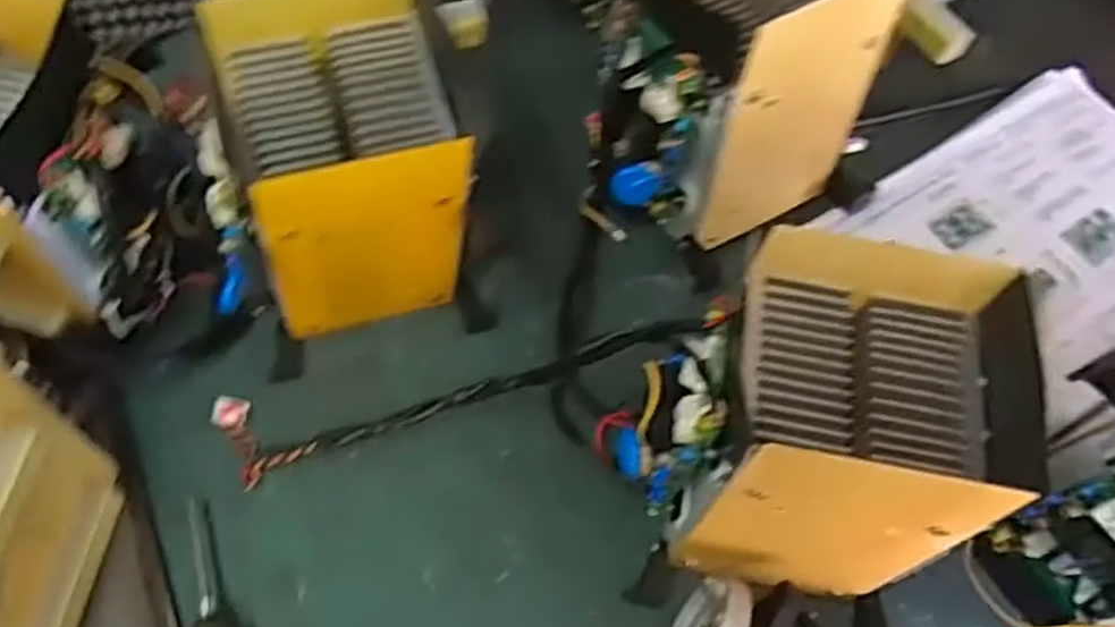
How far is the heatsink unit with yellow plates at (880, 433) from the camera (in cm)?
48.7
